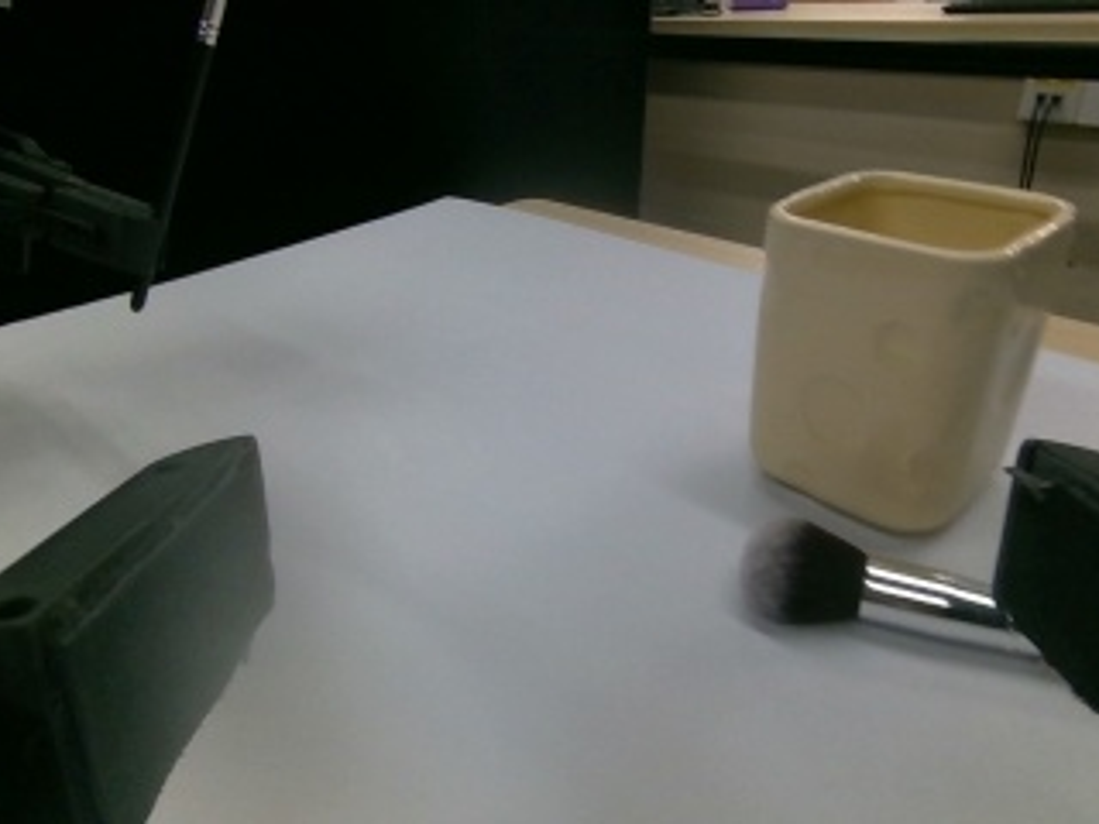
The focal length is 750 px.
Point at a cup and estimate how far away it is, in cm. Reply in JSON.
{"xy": [915, 259], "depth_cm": 21.9}
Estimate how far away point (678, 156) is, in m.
1.754
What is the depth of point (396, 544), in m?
0.282
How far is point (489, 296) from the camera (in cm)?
48.7
